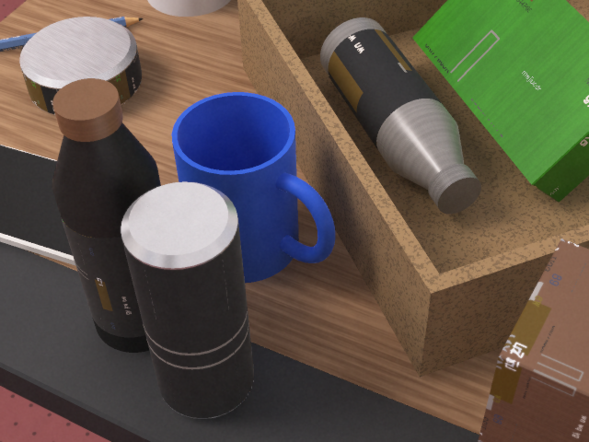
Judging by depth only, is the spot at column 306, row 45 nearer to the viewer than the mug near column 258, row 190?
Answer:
no
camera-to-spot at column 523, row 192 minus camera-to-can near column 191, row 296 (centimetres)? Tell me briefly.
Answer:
The gap is 18.6 cm.
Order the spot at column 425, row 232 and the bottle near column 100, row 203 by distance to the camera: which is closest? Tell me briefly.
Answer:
The bottle near column 100, row 203 is nearer the lens.
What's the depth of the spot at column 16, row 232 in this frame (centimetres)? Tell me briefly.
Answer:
That's 57.6 cm.
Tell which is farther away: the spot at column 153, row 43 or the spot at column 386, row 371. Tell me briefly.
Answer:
Probably the spot at column 153, row 43.
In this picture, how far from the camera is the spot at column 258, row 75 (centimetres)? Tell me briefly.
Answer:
Roughly 65.9 cm from the viewpoint.
